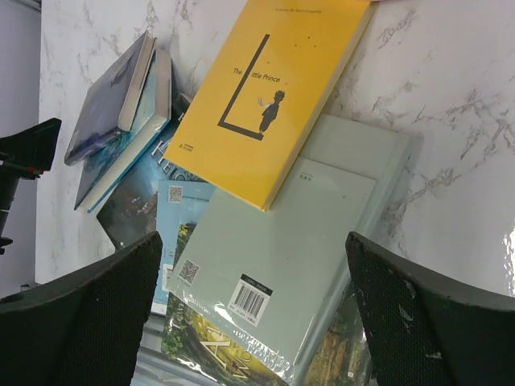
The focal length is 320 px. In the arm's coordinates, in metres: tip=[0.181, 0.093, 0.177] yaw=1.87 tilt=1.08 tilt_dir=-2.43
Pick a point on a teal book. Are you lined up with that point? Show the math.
Teal book: pixel (108, 165)
Where the gripper would land if lowered straight down: (365, 227)
Offset right in the image ≈ -0.304 m
Offset up in the image ≈ 0.078 m
Image right, in the arm's axes = (cos(yaw), sin(yaw)) = (cos(1.87), sin(1.87)) = (-0.295, 0.956)
Image up, in the arm's axes = (-sin(yaw), cos(yaw)) = (-0.956, -0.295)
Move = offset right × image right + offset up × image up = -0.304 × (-0.295, 0.956) + 0.078 × (-0.956, -0.295) = (0.015, -0.314) m
Goal = tip + move = (0.181, 0.093) + (0.015, -0.314) = (0.196, -0.221) m
Length of the move = √(0.015² + (-0.314)²) = 0.314 m
Lined up (within 0.02 m)? 0.314 ≥ 0.02, so no
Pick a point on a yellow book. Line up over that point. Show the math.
Yellow book: pixel (242, 133)
Where the gripper would land if lowered straight down: (365, 227)
Offset right in the image ≈ -0.098 m
Offset up in the image ≈ 0.091 m
Image right, in the arm's axes = (cos(yaw), sin(yaw)) = (cos(1.87), sin(1.87)) = (-0.295, 0.956)
Image up, in the arm's axes = (-sin(yaw), cos(yaw)) = (-0.956, -0.295)
Move = offset right × image right + offset up × image up = -0.098 × (-0.295, 0.956) + 0.091 × (-0.956, -0.295) = (-0.058, -0.121) m
Goal = tip + move = (0.181, 0.093) + (-0.058, -0.121) = (0.123, -0.028) m
Length of the move = √((-0.058)² + (-0.121)²) = 0.134 m
Already lined up (within 0.02 m)? 0.134 ≥ 0.02, so no
